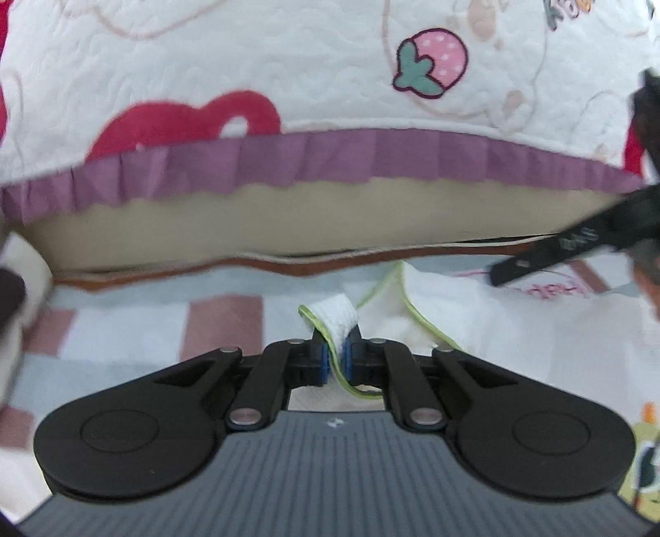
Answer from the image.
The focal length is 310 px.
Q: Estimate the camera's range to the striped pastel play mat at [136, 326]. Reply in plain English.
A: Depth: 23 centimeters.
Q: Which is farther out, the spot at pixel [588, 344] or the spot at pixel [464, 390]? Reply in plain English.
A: That's the spot at pixel [588, 344].
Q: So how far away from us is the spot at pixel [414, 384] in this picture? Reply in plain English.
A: 7 centimeters.
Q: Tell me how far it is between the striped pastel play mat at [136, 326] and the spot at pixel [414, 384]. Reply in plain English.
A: 25 centimeters or so.
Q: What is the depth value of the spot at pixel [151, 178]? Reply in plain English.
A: Estimated at 24 centimeters.
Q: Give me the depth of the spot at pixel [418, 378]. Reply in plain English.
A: That's 7 centimeters.
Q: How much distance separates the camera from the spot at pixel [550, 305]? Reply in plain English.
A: That's 24 centimeters.
